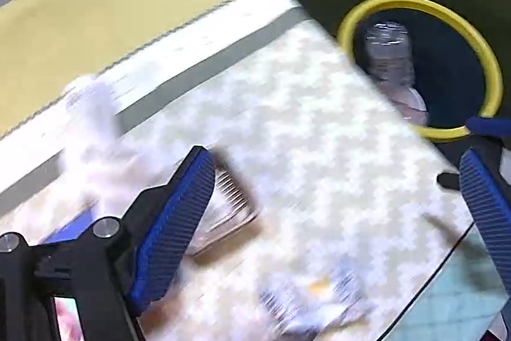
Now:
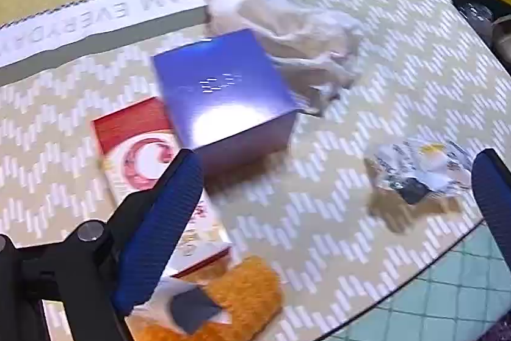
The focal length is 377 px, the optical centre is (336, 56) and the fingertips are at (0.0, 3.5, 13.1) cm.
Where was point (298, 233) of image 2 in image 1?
out of view
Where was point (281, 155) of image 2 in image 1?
[175, 303]
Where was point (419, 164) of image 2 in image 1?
[306, 304]
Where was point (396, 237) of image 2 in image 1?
out of view
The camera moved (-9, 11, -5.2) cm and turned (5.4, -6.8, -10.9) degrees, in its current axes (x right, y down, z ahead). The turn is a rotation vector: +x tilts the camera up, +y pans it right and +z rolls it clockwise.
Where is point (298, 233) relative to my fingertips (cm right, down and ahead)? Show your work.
In image 1: out of view, so can't triangulate
Depth by eye ≈ 23.4 cm
Right of the camera ≈ -2.6 cm
Down from the camera ≈ 12.0 cm
Offset = (right, down, depth) - fingertips = (-2.6, 12.0, 23.4) - (0.0, 3.5, 13.1) = (-2.6, 8.5, 10.3) cm
Is that point where the fingertips would close? no
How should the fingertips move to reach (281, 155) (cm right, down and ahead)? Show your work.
In image 1: (175, 303)
Lens distortion: too large to triangulate
Depth by eye ≈ 26.9 cm
Right of the camera ≈ -4.1 cm
Down from the camera ≈ 7.3 cm
Offset = (right, down, depth) - fingertips = (-4.1, 7.3, 26.9) - (0.0, 3.5, 13.1) = (-4.1, 3.8, 13.8) cm
Is that point where the fingertips would close? no
